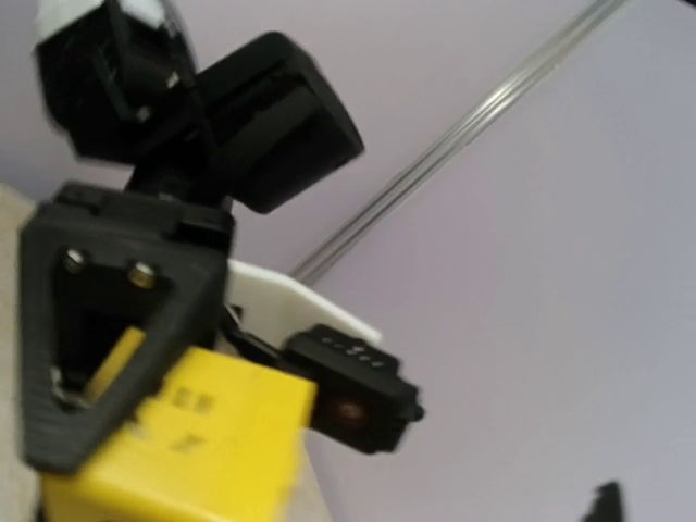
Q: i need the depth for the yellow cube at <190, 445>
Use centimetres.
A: 13.1 centimetres.
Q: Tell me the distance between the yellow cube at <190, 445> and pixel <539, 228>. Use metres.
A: 0.759 metres.
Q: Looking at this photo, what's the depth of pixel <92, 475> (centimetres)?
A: 11.7 centimetres.
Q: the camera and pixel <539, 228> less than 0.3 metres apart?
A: No.
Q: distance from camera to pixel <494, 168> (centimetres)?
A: 90.6 centimetres.
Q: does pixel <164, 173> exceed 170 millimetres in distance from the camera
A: Yes.
